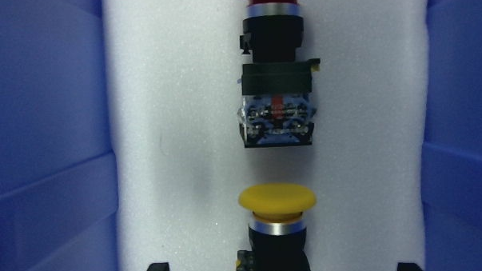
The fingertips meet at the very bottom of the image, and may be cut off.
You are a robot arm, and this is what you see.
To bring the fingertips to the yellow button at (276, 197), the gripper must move 0.4 centimetres to the left, 2.5 centimetres up and 2.7 centimetres forward.
